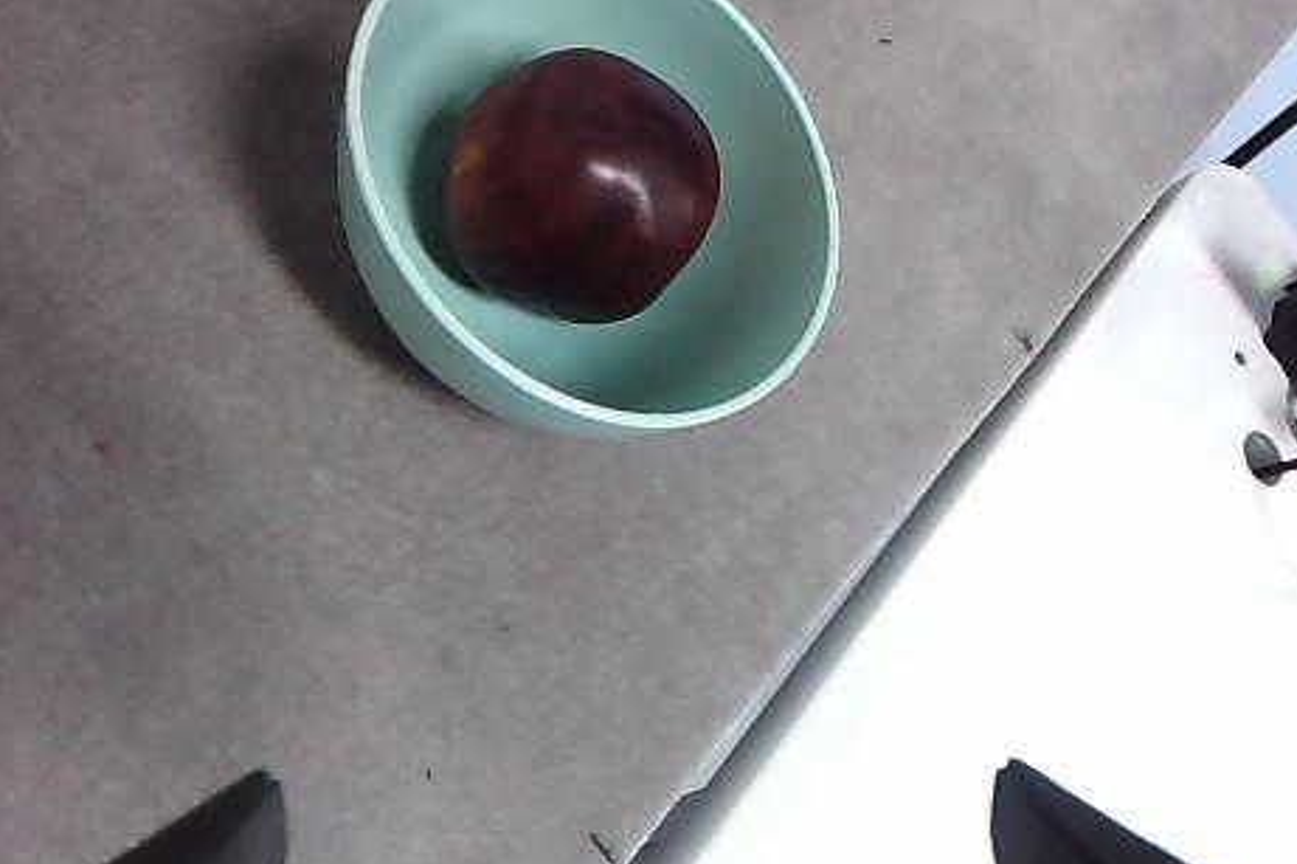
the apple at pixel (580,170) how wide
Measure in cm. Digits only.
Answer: 6.1
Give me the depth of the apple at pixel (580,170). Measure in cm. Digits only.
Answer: 27.5
